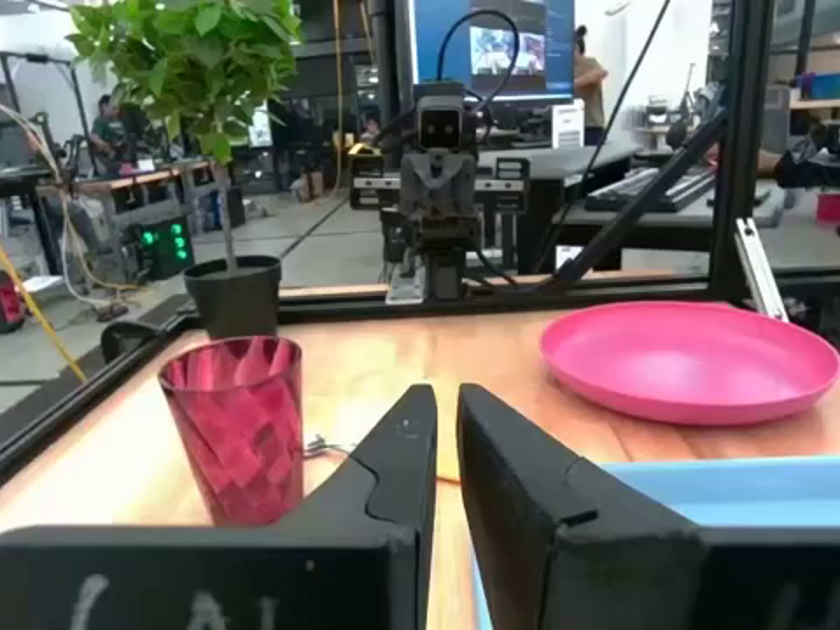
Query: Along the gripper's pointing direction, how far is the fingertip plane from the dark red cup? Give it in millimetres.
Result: 193 mm
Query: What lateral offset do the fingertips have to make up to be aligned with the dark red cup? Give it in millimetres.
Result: left 96 mm
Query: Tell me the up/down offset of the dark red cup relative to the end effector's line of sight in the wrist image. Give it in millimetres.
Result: down 142 mm
